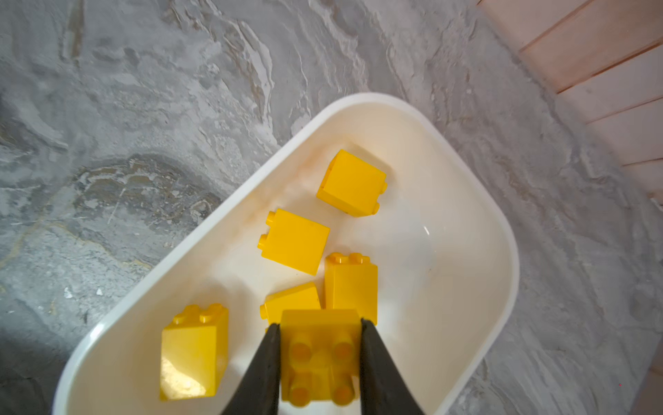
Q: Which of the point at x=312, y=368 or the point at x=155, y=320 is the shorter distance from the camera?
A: The point at x=312, y=368 is closer.
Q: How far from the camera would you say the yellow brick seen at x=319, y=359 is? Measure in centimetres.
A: 8.1 cm, roughly.
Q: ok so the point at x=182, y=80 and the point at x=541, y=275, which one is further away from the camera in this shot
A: The point at x=541, y=275, it's more distant.
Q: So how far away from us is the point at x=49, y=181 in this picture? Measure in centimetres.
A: Approximately 16.4 cm.
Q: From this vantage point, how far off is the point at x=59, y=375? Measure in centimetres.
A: It's about 15.7 cm away.
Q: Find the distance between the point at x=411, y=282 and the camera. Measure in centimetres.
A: About 19.4 cm.
